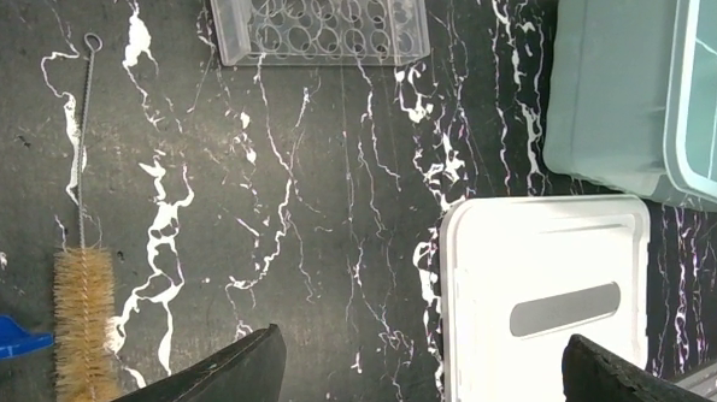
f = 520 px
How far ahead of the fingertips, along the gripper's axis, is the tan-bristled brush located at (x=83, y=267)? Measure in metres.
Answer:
0.088 metres
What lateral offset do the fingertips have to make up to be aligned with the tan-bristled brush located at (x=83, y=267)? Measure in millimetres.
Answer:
Left: 172 millimetres
